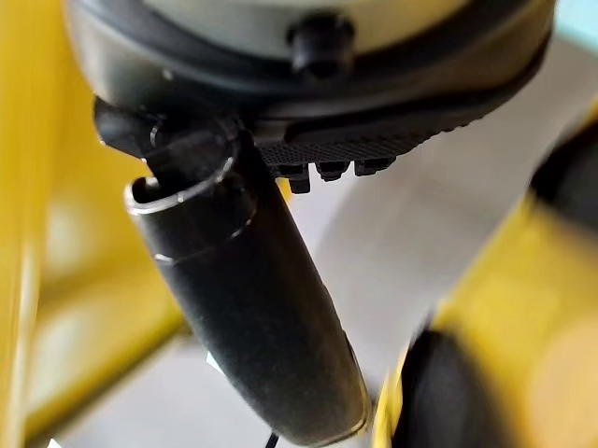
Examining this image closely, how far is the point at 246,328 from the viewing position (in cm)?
6.4

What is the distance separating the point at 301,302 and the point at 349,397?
3.6 cm

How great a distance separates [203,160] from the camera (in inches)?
2.22

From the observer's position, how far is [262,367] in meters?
0.068

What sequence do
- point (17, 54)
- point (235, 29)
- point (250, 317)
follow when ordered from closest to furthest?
point (235, 29) < point (250, 317) < point (17, 54)

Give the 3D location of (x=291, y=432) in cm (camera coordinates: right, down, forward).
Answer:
(-0.2, 5.5, 7.7)

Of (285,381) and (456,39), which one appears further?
(285,381)

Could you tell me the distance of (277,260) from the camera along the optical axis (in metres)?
0.061

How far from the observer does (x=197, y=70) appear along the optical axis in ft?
0.152

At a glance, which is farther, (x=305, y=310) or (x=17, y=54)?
(x=17, y=54)

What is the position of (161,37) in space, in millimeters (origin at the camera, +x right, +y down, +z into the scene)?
(-21, -29, 43)

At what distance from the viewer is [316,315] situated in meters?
0.068

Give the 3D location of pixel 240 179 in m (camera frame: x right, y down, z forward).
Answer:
(-0.011, -0.010, 0.055)

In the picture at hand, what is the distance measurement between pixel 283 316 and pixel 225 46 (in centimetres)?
5.3

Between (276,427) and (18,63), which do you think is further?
(18,63)

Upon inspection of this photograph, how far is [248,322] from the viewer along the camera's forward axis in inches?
2.49

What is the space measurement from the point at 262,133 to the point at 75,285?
0.294 metres

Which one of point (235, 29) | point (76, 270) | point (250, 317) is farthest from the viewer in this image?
point (76, 270)

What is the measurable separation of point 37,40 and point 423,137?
209mm

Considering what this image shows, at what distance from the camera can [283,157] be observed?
75mm

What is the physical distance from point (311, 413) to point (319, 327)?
0.026m

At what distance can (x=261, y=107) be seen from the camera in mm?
53

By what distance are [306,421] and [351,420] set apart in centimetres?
1.5
